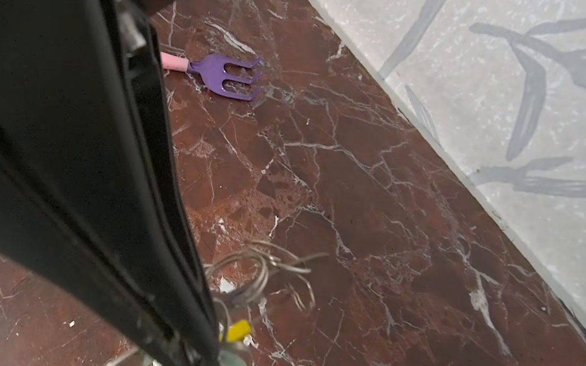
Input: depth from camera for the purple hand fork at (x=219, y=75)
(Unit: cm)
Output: 53.3
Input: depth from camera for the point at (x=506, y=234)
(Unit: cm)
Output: 60.7
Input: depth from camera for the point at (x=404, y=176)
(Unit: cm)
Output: 56.9
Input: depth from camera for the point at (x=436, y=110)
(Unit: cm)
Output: 64.1
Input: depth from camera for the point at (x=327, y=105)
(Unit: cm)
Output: 58.8
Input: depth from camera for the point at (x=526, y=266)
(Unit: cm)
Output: 56.2
